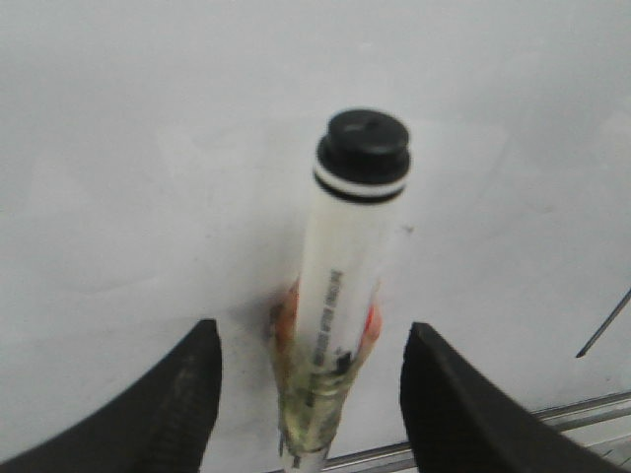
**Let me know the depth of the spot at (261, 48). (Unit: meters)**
Maybe 0.082 m.

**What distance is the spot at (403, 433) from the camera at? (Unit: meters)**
Its depth is about 0.208 m.

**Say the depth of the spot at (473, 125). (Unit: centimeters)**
10.4 cm or so.

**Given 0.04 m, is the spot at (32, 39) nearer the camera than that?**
No

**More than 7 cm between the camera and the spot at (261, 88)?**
Yes

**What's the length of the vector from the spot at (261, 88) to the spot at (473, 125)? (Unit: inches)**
About 1.8 in.

